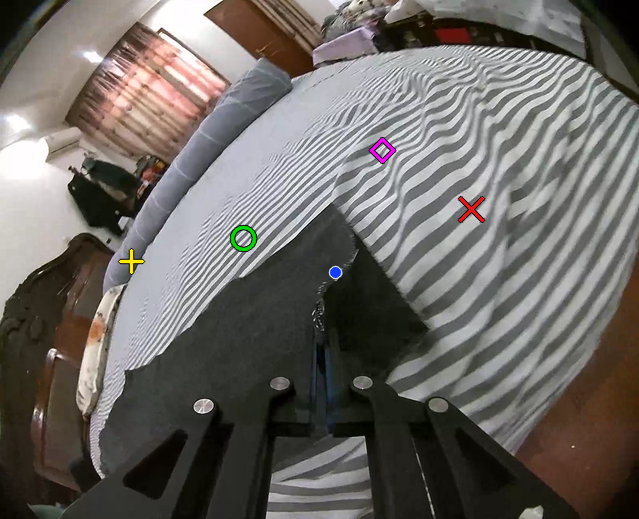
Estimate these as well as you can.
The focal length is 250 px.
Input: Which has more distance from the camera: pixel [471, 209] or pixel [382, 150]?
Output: pixel [382, 150]
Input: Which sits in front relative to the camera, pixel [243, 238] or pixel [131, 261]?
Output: pixel [243, 238]
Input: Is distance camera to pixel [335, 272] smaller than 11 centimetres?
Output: no
